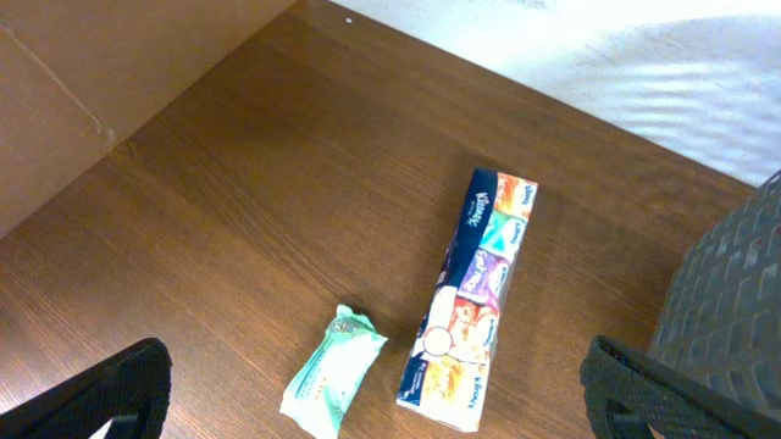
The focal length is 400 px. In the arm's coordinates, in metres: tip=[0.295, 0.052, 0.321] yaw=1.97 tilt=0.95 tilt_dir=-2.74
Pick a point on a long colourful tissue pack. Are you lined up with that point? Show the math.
Long colourful tissue pack: pixel (448, 365)
Where the gripper would land if lowered vertically: (392, 416)
Gap right in the picture ≈ 0.049 m
Gap up in the picture ≈ 0.040 m
Picture right, in the arm's axes = (cos(yaw), sin(yaw)) = (cos(1.97), sin(1.97)) = (-0.389, 0.921)
Picture up, in the arm's axes = (-sin(yaw), cos(yaw)) = (-0.921, -0.389)
Move = gap right × picture right + gap up × picture up = 0.049 × (-0.389, 0.921) + 0.040 × (-0.921, -0.389) = (-0.056, 0.030) m
New position = tip + move = (0.295, 0.052) + (-0.056, 0.030) = (0.239, 0.082) m
Distance to move = √((-0.056)² + 0.030²) = 0.064 m
Lined up (within 0.02 m)? 0.064 ≥ 0.02, so no
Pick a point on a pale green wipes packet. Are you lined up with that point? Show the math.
Pale green wipes packet: pixel (321, 389)
Where the gripper would land if lowered vertically: (392, 416)
Gap right in the picture ≈ -0.067 m
Gap up in the picture ≈ 0.022 m
Picture right, in the arm's axes = (cos(yaw), sin(yaw)) = (cos(1.97), sin(1.97)) = (-0.389, 0.921)
Picture up, in the arm's axes = (-sin(yaw), cos(yaw)) = (-0.921, -0.389)
Move = gap right × picture right + gap up × picture up = -0.067 × (-0.389, 0.921) + 0.022 × (-0.921, -0.389) = (0.006, -0.070) m
New position = tip + move = (0.295, 0.052) + (0.006, -0.070) = (0.301, -0.018) m
Distance to move = √(0.006² + (-0.070)²) = 0.070 m
Lined up (within 0.02 m)? 0.070 ≥ 0.02, so no
